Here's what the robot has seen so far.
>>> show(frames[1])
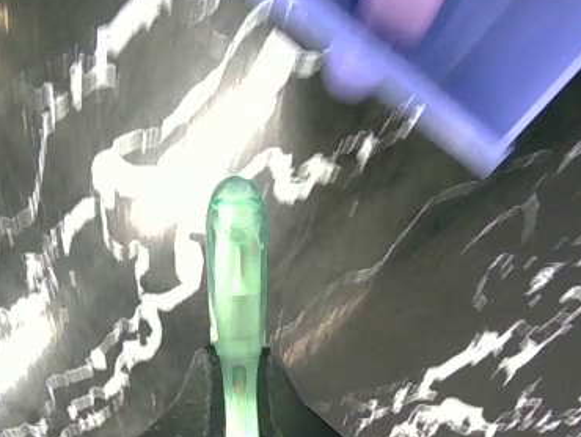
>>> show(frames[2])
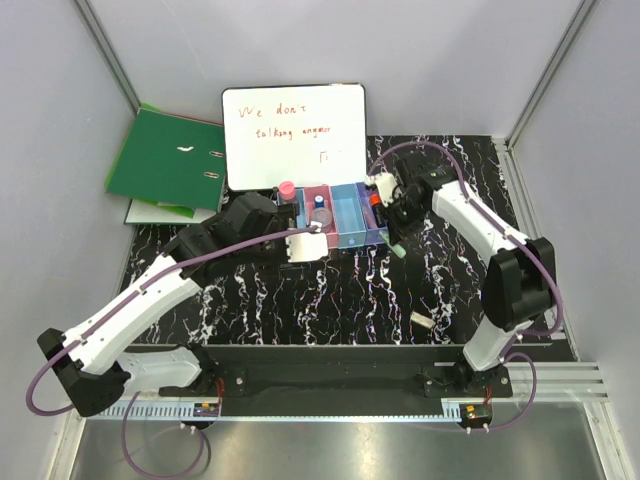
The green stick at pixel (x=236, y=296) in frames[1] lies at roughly 13 centimeters from the camera.
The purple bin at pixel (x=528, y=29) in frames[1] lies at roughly 19 centimeters from the camera.
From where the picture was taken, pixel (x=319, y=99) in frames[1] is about 23 centimeters away.
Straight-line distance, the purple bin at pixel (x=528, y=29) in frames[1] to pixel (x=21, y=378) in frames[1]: 26 centimeters.
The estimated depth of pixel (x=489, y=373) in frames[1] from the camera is 27 centimeters.
